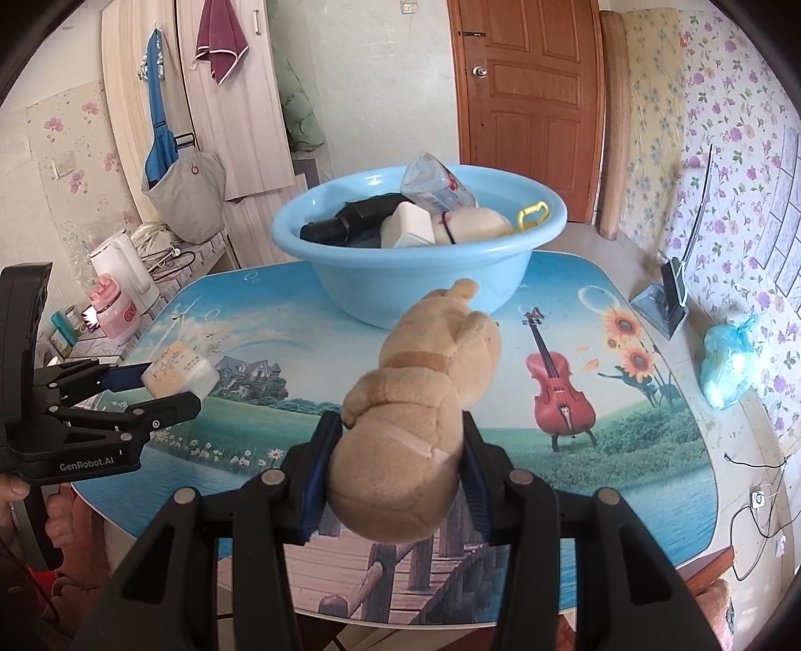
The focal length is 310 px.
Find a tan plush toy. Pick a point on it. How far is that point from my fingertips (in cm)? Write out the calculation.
Where the fingertips would meet: pixel (399, 422), depth ≈ 12.9 cm
Tan plush toy: pixel (393, 480), depth ≈ 8.1 cm
Forward = object depth - fingertip depth = 8.1 - 12.9 = -4.8 cm
Right of the fingertips ≈ -0.2 cm
Down from the fingertips ≈ 0.4 cm
Distance = √(forward² + right² + down²) = √((-4.8)² + (-0.2)² + 0.4²) = 4.8 cm
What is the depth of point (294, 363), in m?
0.24
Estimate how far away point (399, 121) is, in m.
1.30
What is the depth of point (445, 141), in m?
1.37
